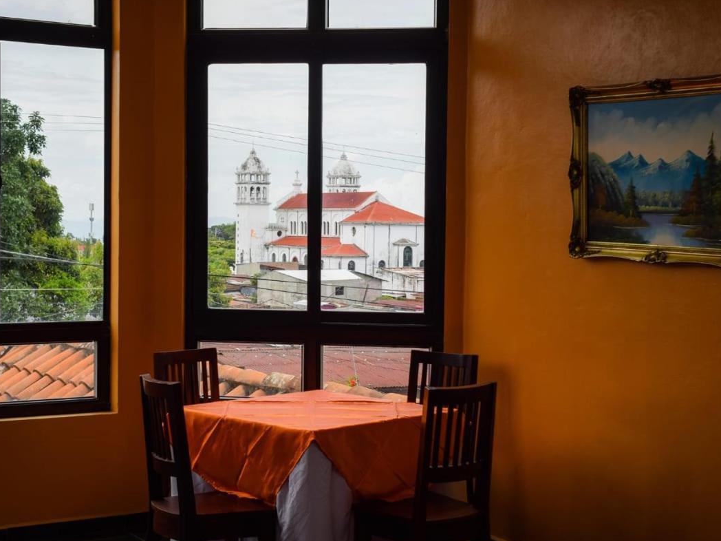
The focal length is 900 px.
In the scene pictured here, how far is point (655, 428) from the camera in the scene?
12.1 feet

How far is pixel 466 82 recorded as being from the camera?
452cm

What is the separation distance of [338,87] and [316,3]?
445mm

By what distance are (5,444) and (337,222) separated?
6.53 ft

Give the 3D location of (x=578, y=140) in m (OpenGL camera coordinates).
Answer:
(0.95, 0.57, -3.95)

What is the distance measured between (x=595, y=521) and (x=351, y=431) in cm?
129

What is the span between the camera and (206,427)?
357 centimetres

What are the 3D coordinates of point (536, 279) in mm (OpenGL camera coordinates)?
(813, -40, -4187)

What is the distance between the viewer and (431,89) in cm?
463

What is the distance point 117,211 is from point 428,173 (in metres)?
1.62

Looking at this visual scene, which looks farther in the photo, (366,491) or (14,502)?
(14,502)

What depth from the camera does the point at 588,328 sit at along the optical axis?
3954 millimetres

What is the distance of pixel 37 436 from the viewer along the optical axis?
4491mm

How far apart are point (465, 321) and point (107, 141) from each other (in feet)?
6.82

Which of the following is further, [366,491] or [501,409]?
[501,409]

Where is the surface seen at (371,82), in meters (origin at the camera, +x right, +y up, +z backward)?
(0.06, 0.98, -4.69)

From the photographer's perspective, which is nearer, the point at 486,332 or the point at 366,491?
the point at 366,491

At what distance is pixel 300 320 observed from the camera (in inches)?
187

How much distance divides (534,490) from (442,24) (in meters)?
2.34

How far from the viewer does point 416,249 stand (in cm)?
467

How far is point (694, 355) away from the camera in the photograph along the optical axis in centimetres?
354
